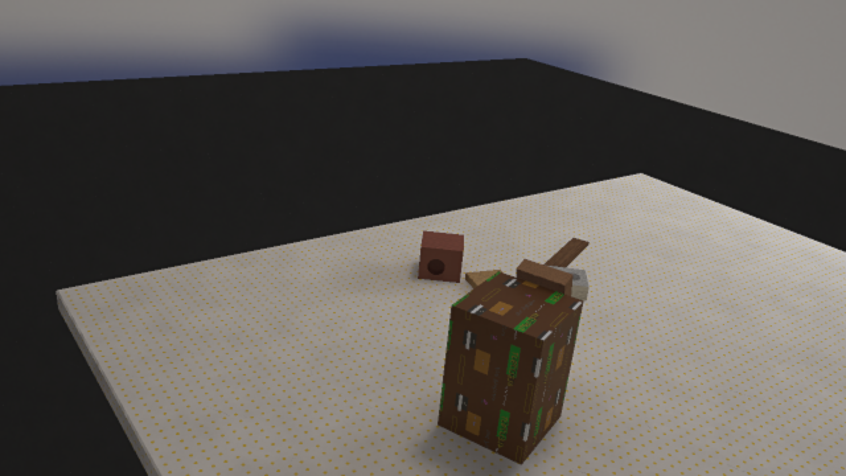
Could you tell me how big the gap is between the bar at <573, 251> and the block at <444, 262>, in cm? 13.0 centimetres
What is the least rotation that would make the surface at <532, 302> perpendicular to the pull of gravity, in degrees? 0 degrees
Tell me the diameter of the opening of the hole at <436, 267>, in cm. 2.6 centimetres
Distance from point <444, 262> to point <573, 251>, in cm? 25.1 centimetres
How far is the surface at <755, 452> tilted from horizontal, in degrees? 0 degrees
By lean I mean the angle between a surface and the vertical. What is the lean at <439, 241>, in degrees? 90 degrees
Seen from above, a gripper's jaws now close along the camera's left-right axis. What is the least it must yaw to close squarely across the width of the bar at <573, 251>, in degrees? 28 degrees
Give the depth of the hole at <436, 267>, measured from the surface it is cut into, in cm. 1.4 centimetres
